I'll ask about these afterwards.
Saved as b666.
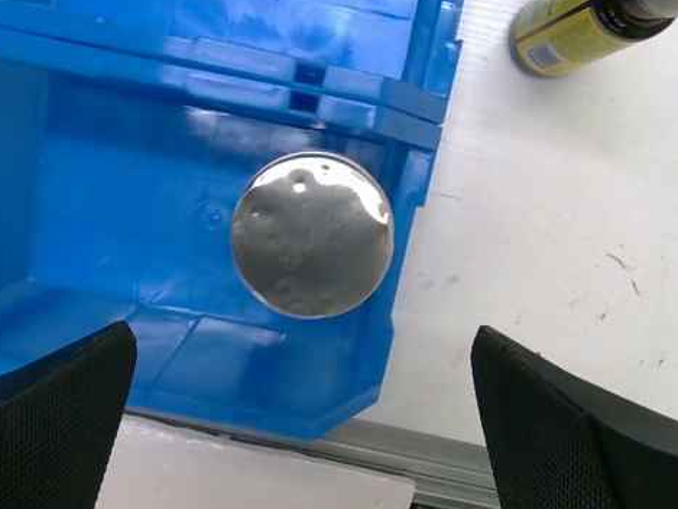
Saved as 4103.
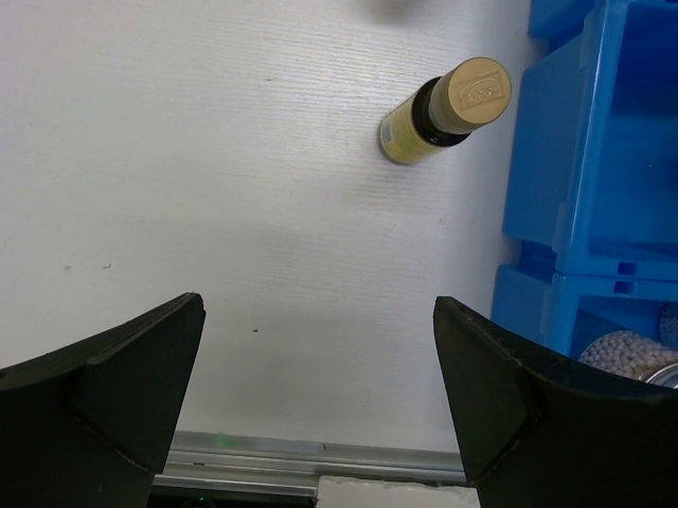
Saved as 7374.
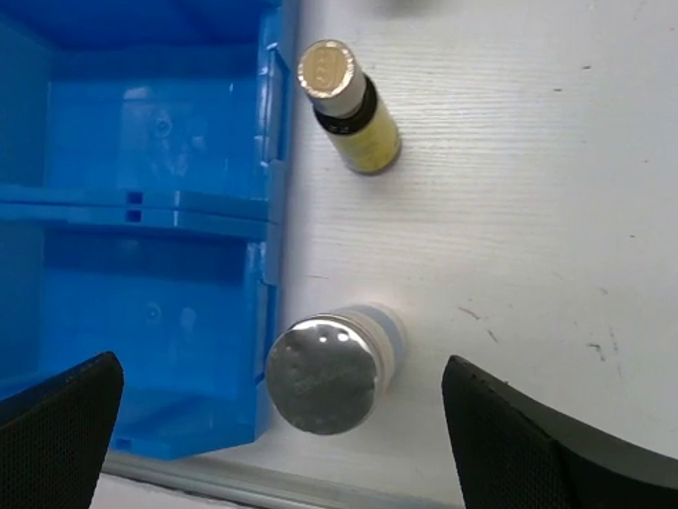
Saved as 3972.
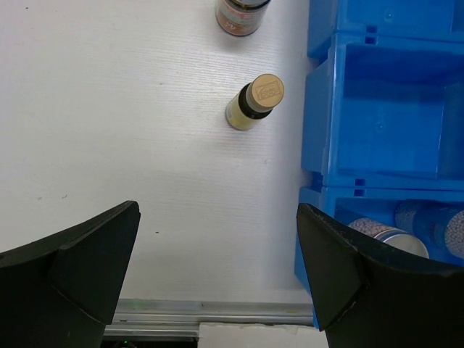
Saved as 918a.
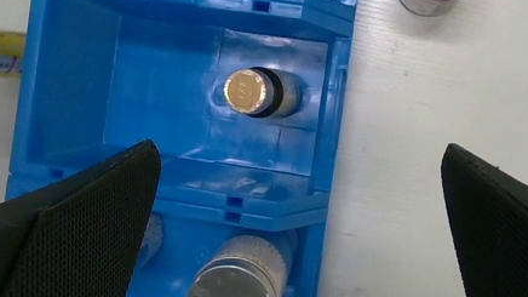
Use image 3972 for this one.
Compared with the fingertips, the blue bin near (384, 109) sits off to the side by 22.5 cm right.
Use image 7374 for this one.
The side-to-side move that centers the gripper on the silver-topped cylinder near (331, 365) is 1.9 cm right.
